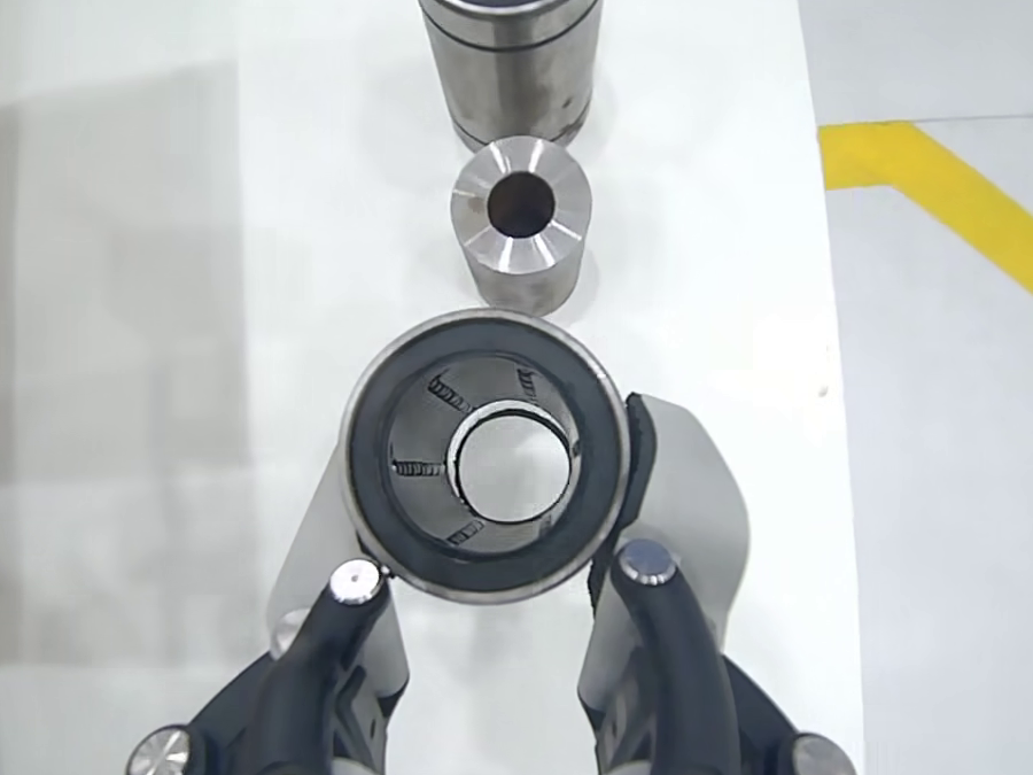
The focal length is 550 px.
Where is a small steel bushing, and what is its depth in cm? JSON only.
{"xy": [520, 227], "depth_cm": 14.8}
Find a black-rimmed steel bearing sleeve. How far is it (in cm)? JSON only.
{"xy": [372, 456], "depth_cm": 9.9}
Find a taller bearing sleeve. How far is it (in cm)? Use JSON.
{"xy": [511, 9], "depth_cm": 12.4}
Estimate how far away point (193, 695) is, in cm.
20.4
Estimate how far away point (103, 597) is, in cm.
20.8
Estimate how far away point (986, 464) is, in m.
0.72
